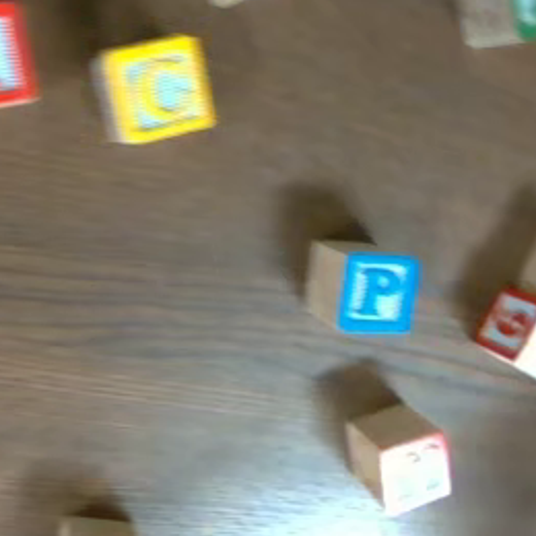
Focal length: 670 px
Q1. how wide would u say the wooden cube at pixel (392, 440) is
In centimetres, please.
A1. 4.2 cm

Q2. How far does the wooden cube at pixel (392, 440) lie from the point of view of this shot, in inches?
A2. 11.0 in

